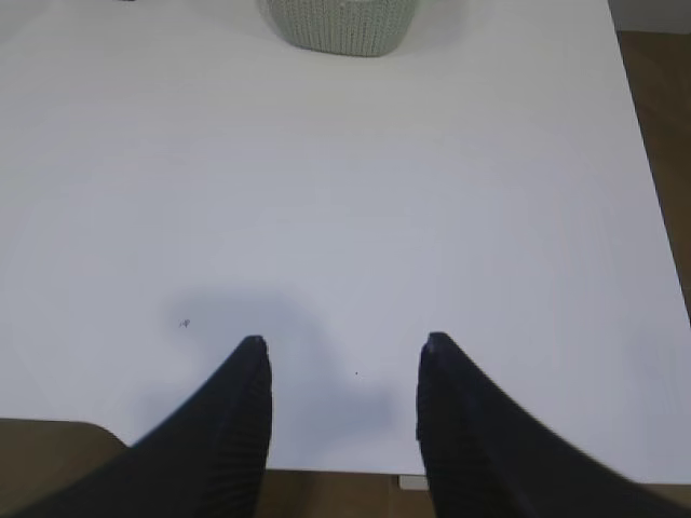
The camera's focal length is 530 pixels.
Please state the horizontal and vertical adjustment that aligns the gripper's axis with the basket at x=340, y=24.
6 millimetres right and 52 millimetres up

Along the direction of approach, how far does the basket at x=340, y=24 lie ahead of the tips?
About 406 millimetres

